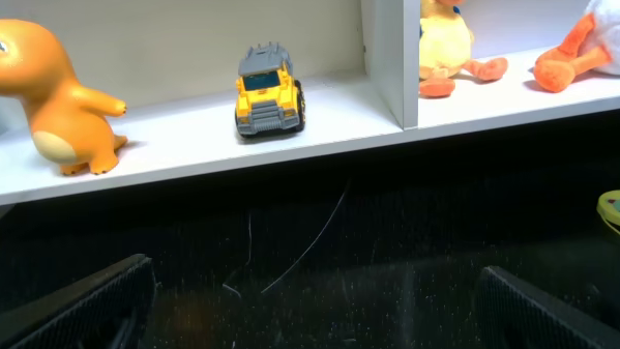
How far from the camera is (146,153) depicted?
1.086 ft

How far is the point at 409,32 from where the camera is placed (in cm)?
24.6

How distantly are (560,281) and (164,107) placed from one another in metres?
0.462

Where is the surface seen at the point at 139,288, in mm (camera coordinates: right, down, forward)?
(-47, 31, 89)

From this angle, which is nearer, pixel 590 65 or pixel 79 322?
pixel 79 322

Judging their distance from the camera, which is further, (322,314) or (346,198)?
(346,198)

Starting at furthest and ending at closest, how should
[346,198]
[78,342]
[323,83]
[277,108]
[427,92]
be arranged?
[323,83] > [346,198] > [427,92] > [277,108] > [78,342]

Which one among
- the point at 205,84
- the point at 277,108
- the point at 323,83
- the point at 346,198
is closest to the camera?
the point at 277,108

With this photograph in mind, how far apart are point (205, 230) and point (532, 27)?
0.441 m

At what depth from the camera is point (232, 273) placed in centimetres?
30.6

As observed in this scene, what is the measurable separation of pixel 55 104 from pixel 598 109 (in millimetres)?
455

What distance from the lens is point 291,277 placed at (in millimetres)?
294

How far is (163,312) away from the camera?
281mm

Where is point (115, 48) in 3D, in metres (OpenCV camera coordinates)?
(-0.250, -0.162, 0.419)

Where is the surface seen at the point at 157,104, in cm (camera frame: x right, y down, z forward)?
(-21.3, -9.8, 46.0)

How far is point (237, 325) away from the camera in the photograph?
0.856ft

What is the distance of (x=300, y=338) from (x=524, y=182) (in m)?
0.274

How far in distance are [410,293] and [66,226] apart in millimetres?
421

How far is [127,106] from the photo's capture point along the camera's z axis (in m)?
0.464

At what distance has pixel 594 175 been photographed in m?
0.343

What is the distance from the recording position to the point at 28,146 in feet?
1.326

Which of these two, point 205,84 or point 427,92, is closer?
point 427,92

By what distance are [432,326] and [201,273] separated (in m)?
0.203
